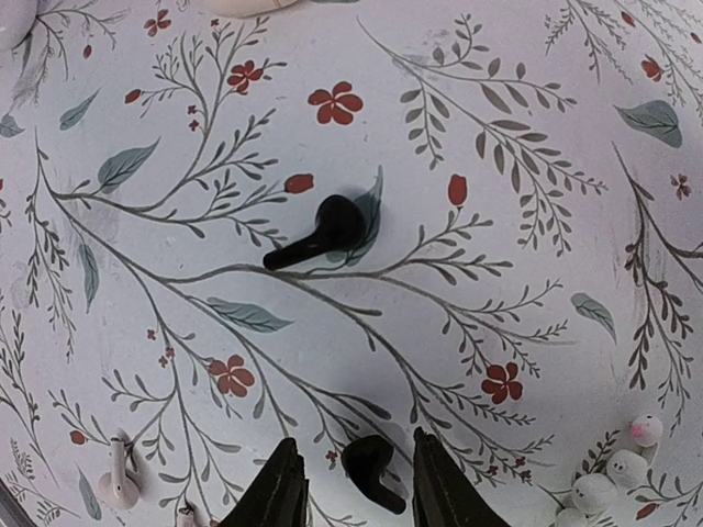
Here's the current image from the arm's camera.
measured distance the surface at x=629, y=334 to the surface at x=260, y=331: 126 mm
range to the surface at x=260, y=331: 115 mm
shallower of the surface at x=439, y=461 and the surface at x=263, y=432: the surface at x=439, y=461
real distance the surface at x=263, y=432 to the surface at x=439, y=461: 64 mm
